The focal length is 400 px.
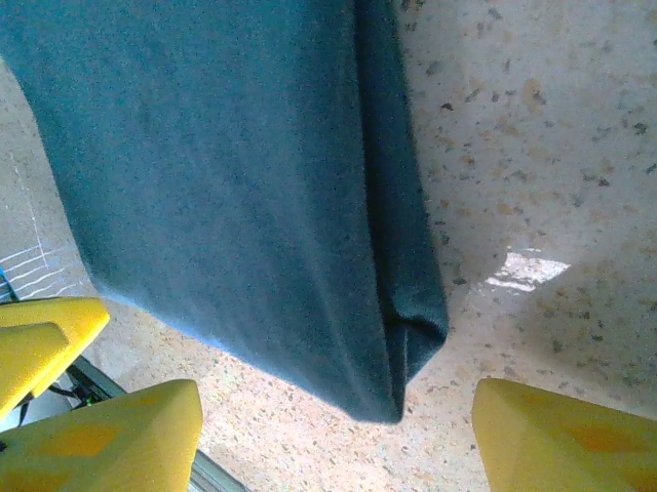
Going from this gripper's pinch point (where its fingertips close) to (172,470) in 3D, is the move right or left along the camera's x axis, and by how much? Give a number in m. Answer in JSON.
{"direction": "left", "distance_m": 0.033}

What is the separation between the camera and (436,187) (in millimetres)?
92

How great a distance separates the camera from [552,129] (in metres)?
0.073

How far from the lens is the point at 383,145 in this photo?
0.300 feet

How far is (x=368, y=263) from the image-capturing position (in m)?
0.099

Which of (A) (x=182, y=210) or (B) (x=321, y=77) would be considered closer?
(B) (x=321, y=77)

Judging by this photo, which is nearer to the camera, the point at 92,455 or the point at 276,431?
the point at 92,455

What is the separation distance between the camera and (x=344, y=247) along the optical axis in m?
0.097

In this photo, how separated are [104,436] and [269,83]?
7.9 cm

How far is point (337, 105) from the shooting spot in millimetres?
86

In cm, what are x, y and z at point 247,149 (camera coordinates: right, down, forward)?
(-2.2, -2.7, 10.9)

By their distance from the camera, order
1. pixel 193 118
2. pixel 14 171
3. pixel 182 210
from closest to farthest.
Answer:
1. pixel 193 118
2. pixel 182 210
3. pixel 14 171

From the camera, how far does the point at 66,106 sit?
170mm

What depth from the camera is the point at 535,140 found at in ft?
0.247

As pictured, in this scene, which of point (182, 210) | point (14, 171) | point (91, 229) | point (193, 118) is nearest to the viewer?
point (193, 118)

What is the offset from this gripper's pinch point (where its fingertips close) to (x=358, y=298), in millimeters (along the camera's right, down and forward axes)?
(6, -22, 8)

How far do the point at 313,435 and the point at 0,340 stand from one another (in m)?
0.136

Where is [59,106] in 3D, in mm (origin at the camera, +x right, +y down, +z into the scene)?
(-119, -63, 174)

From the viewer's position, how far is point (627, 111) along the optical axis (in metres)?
0.065

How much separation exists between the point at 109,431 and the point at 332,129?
72 millimetres

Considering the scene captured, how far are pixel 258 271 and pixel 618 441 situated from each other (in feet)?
0.322

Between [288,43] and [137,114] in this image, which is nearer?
[288,43]

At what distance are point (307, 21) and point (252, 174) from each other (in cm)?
4.4

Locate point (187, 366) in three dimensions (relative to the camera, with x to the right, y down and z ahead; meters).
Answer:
(-0.092, 0.075, 0.257)

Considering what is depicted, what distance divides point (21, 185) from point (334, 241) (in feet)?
1.051

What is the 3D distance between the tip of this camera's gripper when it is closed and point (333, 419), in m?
0.087

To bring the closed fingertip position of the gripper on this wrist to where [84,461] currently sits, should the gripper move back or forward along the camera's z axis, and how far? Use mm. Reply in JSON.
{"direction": "back", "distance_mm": 33}
